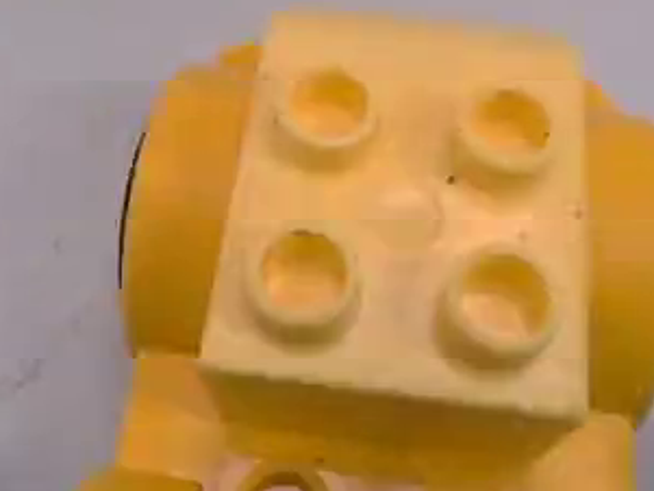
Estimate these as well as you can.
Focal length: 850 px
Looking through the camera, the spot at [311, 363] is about 0.071 metres away.
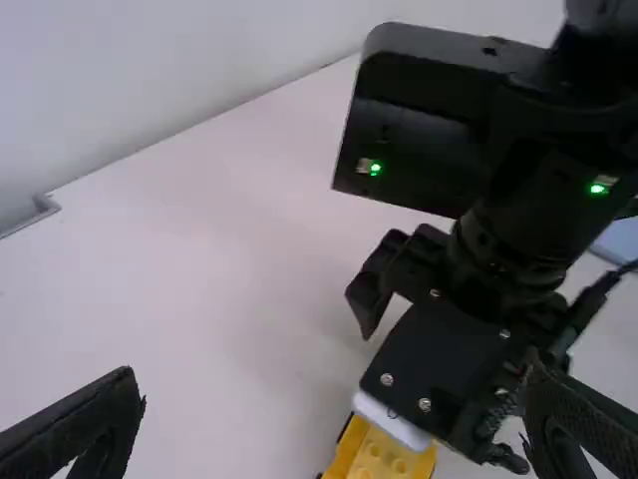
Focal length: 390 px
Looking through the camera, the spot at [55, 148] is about 0.393 metres away.
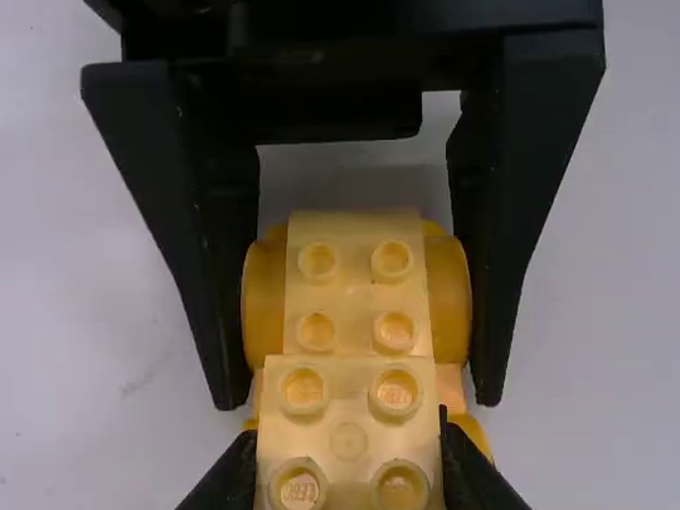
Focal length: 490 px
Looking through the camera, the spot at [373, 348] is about 0.100 metres away.
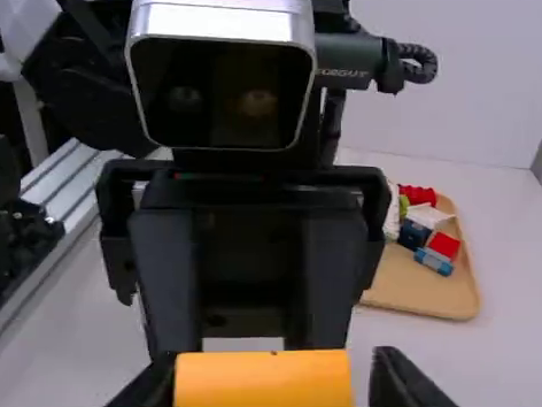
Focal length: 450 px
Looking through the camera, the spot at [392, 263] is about 0.570 metres away.
